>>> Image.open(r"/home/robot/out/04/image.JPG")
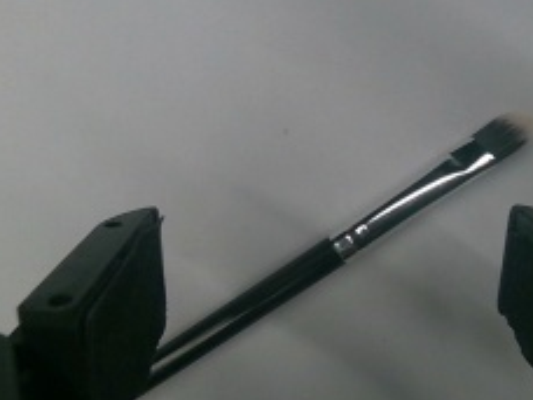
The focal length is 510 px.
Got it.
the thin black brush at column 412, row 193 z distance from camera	11.5 cm.
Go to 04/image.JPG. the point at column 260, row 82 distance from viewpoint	11.9 cm.
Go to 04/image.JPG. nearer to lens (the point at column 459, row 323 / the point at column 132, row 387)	The point at column 132, row 387.
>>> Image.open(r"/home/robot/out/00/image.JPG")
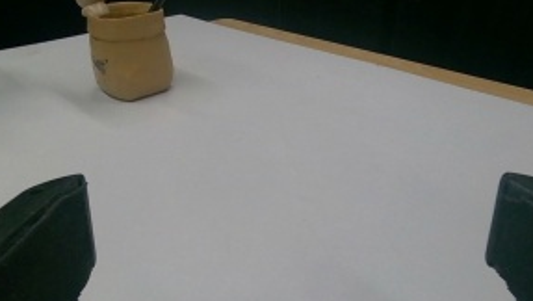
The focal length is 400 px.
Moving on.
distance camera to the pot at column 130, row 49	35.9 cm.
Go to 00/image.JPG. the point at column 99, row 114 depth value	35.7 cm.
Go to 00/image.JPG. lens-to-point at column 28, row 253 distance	6.4 cm.
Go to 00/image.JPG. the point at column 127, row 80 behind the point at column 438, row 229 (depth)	14.2 cm.
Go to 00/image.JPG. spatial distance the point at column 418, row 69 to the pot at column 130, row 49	34.5 cm.
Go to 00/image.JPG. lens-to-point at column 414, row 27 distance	155.9 cm.
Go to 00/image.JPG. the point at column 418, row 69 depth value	50.9 cm.
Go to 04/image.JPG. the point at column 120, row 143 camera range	12.4 cm.
